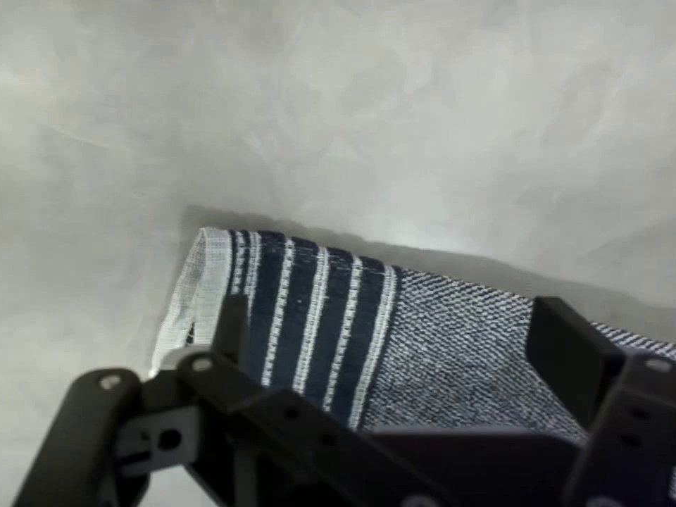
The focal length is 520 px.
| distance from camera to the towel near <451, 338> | 31 centimeters |
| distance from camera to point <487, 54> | 28 centimeters |
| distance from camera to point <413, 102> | 28 centimeters |
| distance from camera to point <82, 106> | 25 centimeters |
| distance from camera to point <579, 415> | 14 centimeters |
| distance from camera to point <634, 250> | 35 centimeters |
